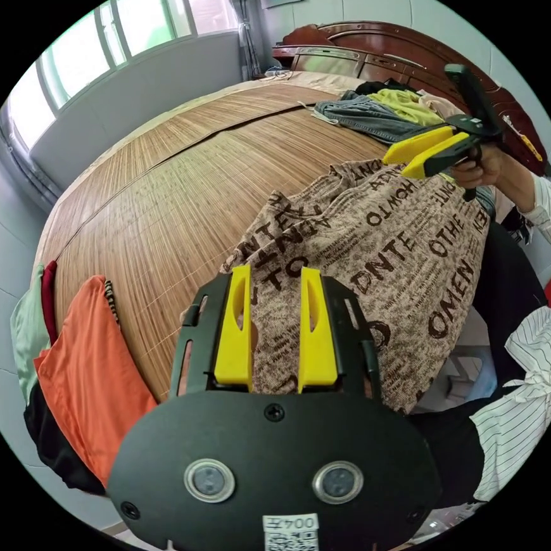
> Would you say the spot at pixel 288,171 or the spot at pixel 405,196 is farther from the camera?
[1] the spot at pixel 288,171
[2] the spot at pixel 405,196
1
> What depth would a depth sensor at the camera report for the spot at pixel 379,180?
[1] 36.2 centimetres
[2] 52.4 centimetres
1
> Check the photo: how much farther is the spot at pixel 197,190 than the spot at pixel 281,308?
[1] 33.4 centimetres
[2] 16.0 centimetres
2
> Estimate the distance that separates the spot at pixel 405,196 and the spot at pixel 387,213.
[1] 6.2 centimetres
[2] 10.3 centimetres
[3] 3.7 centimetres
[4] 2.2 centimetres
2
